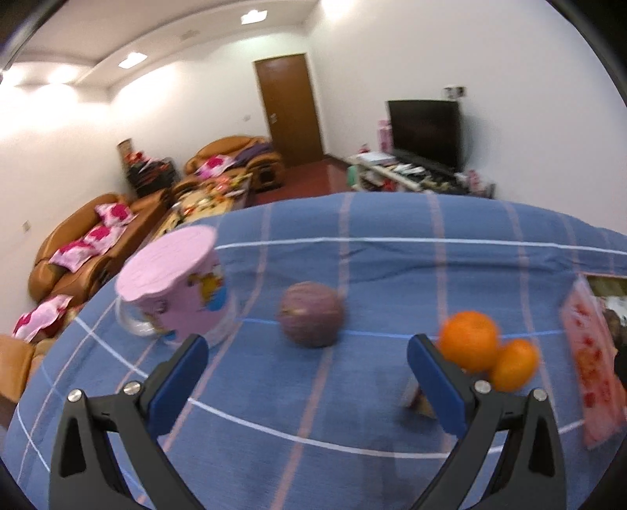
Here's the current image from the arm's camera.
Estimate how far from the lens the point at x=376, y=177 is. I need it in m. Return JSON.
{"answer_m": 1.879}
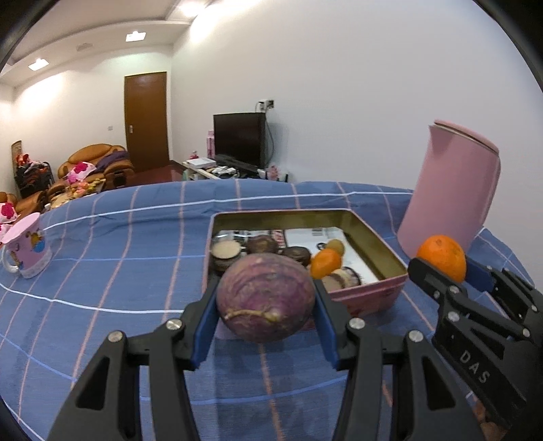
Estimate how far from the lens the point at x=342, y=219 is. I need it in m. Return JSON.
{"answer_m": 0.306}
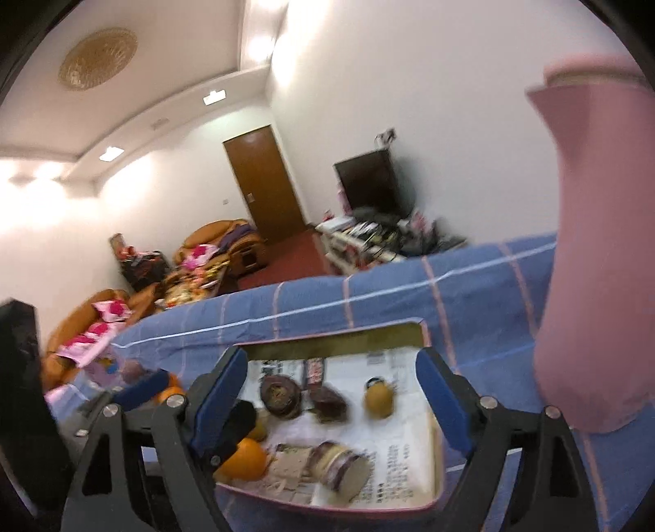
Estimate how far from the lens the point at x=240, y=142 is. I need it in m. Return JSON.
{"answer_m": 3.719}
